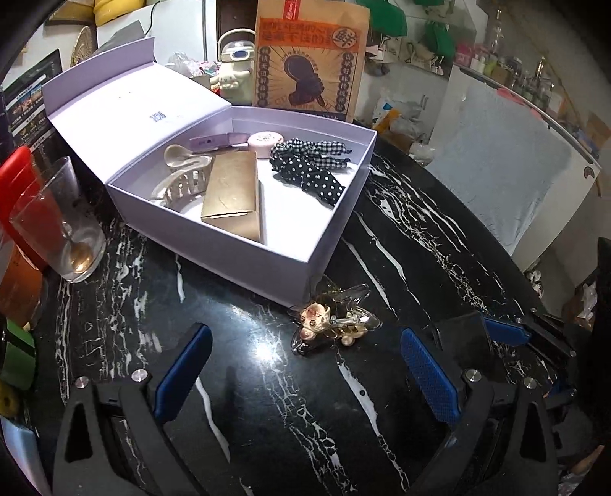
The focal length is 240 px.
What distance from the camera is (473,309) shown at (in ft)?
0.568

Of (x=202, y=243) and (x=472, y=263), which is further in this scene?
(x=472, y=263)

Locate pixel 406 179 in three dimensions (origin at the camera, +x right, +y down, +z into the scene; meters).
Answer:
(0.139, -0.107, 0.287)

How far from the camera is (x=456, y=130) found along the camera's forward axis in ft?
1.951

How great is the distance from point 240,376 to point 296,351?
4.2cm

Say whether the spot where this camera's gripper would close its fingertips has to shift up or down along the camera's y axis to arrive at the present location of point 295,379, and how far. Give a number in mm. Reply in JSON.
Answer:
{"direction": "down", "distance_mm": 44}

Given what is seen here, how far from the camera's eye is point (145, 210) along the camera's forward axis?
0.159 m

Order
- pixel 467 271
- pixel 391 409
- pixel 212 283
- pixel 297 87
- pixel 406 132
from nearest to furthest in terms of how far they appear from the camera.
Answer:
pixel 391 409
pixel 212 283
pixel 467 271
pixel 297 87
pixel 406 132

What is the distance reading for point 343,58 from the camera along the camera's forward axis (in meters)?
0.230

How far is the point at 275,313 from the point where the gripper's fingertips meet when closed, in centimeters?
4.1

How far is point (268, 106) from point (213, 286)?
0.272 meters

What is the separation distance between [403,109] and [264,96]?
6.389 feet

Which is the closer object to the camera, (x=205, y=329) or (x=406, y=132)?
(x=205, y=329)

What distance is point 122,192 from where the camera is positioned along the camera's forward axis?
15.7 cm

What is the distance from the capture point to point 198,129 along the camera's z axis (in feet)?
0.828

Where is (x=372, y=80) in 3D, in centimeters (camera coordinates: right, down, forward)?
(59.7, -157.7, 157.2)

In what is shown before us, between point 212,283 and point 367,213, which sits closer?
point 212,283

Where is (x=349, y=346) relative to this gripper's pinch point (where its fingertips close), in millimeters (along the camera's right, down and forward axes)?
(31, 25, 20)

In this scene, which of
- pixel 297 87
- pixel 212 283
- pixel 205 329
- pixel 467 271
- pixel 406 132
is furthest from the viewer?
pixel 406 132

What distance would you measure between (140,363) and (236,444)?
0.091 meters

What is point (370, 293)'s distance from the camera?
0.590 ft

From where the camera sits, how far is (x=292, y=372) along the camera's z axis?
140 mm

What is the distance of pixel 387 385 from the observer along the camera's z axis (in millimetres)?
136

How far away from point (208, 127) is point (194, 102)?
4.9 centimetres

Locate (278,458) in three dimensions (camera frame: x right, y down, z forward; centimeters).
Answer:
(-1.6, 12.3, 10.4)

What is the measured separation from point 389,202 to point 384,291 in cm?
12.0

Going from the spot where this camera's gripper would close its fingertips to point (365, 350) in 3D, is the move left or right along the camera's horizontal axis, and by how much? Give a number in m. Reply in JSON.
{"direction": "right", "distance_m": 0.043}
